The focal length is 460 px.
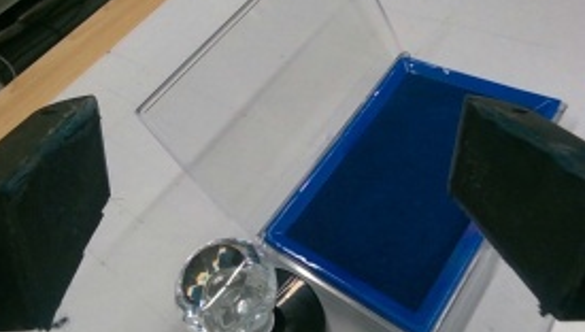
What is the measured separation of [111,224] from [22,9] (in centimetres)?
162.5

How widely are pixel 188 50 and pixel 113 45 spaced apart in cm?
9.8

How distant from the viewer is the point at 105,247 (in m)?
0.25

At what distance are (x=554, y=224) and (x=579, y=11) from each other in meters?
0.25

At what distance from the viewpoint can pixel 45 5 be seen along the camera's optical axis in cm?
179.3

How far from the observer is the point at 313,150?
25.8cm

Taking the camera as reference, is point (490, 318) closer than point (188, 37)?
Yes

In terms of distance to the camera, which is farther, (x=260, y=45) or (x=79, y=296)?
(x=79, y=296)

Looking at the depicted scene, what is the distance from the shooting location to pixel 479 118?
98 millimetres

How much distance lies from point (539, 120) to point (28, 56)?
1880mm

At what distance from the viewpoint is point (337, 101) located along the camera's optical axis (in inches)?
10.39

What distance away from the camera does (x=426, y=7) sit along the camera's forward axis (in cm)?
30.8

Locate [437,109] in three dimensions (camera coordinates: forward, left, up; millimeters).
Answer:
(239, -73, 29)

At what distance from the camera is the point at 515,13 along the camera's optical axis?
11.32 inches

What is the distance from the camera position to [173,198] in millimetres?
260

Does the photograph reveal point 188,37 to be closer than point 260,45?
No

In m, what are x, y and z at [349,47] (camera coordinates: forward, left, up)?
(0.250, -0.030, 0.064)

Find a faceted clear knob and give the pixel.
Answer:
(226,290)
